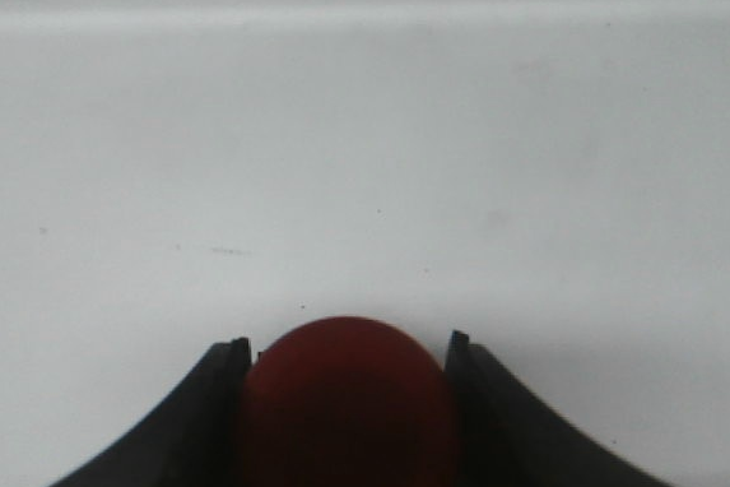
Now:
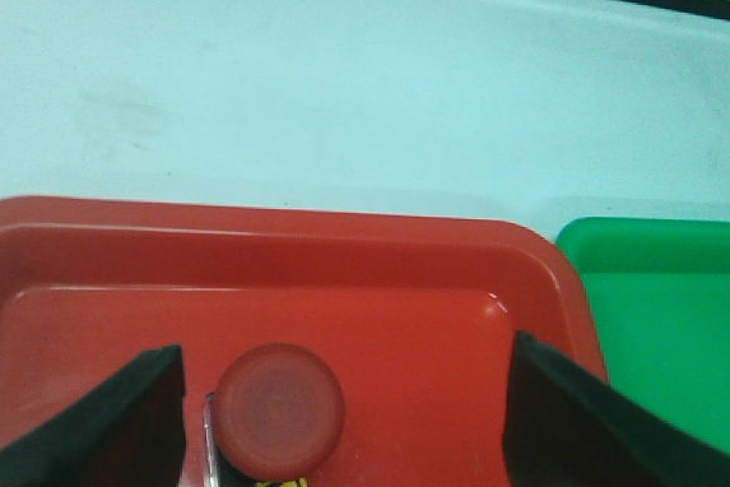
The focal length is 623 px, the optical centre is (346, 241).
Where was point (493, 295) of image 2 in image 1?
out of view
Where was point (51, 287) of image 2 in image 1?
out of view
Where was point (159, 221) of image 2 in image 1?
out of view
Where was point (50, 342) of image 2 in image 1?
out of view
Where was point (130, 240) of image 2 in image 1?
out of view
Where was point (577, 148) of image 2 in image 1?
out of view
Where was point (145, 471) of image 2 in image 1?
on the gripper
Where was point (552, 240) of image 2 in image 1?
out of view
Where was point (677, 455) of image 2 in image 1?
on the gripper
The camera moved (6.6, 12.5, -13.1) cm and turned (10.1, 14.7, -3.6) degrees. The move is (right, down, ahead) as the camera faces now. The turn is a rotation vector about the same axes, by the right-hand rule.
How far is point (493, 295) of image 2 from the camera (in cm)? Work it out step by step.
Same point in image 1: out of view, so can't triangulate
Depth ≈ 29.8 cm
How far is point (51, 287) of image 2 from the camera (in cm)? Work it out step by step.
Same point in image 1: out of view, so can't triangulate
Depth ≈ 24.6 cm
